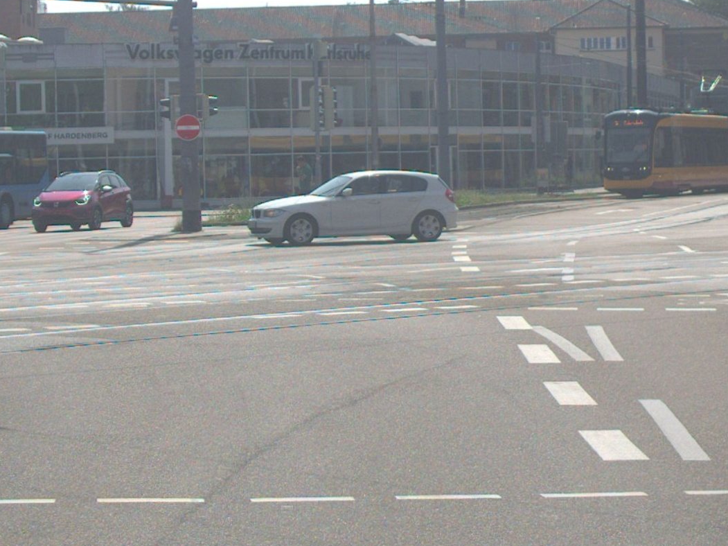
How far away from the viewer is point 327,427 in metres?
14.5

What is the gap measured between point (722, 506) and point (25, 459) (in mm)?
3930

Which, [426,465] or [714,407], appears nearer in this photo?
[426,465]

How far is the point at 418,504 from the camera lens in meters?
11.3

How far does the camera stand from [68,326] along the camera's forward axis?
22537mm

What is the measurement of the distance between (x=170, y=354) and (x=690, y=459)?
7267mm

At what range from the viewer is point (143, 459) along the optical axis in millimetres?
12863

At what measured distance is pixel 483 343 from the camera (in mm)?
20158

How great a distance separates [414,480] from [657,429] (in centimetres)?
282

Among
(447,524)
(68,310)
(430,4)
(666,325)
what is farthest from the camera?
(430,4)

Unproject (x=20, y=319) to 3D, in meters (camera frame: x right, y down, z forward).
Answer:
(-3.49, 0.46, 24.07)

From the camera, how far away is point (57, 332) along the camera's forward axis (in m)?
21.6

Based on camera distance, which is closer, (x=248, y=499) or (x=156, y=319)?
(x=248, y=499)

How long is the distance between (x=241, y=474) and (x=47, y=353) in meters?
7.05

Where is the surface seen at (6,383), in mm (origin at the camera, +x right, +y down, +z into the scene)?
(-2564, 786, 17002)

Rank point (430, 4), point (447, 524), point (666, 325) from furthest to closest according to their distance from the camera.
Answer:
point (430, 4), point (666, 325), point (447, 524)

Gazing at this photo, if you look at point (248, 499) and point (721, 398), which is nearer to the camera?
point (248, 499)

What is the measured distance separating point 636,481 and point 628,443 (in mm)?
1749

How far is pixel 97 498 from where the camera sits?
1136cm

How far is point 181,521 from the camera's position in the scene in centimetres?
1056

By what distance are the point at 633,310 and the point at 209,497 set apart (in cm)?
1283

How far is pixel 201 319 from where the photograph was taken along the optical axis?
76.2 feet

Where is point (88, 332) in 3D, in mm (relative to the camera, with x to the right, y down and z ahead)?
(-2507, 536, 21579)
